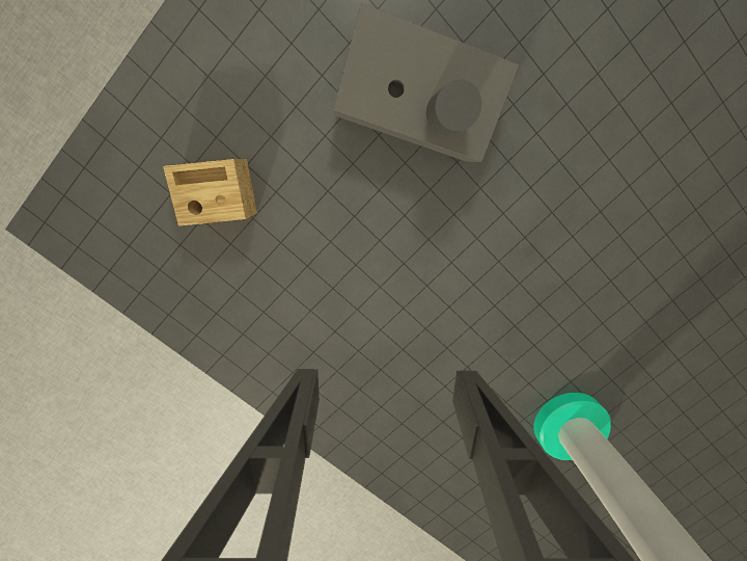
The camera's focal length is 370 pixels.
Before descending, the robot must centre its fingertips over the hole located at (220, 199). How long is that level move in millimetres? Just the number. 135
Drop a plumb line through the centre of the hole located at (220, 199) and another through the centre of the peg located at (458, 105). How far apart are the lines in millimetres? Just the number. 214
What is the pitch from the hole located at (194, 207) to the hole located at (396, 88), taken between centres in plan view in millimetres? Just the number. 206
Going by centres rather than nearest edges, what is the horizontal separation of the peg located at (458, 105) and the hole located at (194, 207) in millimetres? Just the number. 239
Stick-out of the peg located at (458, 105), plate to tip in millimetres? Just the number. 40
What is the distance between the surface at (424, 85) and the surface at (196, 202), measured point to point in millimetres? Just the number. 234
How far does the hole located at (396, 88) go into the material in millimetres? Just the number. 15
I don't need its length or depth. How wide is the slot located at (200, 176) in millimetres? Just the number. 12
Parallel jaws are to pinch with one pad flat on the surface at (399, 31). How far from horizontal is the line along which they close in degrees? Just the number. 90
